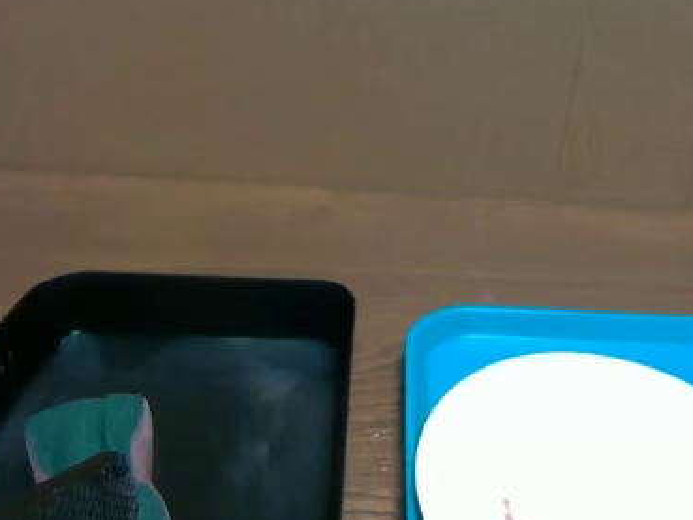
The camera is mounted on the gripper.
### whats the distance gripper tips -> the white plate at 583,453
Give it in centimeters. No need to be exact. Reply in plain English.
The distance from the fingertips to the white plate at 583,453 is 25cm.

